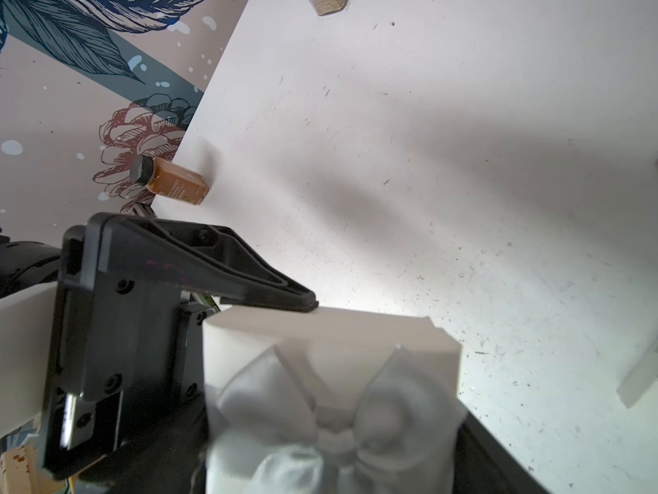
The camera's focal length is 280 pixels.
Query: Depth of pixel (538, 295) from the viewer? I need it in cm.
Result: It's 23.8 cm away.
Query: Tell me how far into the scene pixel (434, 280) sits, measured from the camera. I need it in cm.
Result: Somewhere near 28.2 cm.
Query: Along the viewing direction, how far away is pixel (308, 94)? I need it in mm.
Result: It's 400 mm away.
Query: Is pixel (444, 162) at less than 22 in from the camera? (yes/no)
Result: yes
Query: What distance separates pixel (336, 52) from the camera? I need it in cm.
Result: The depth is 38.5 cm.
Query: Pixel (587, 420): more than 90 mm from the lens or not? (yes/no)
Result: yes
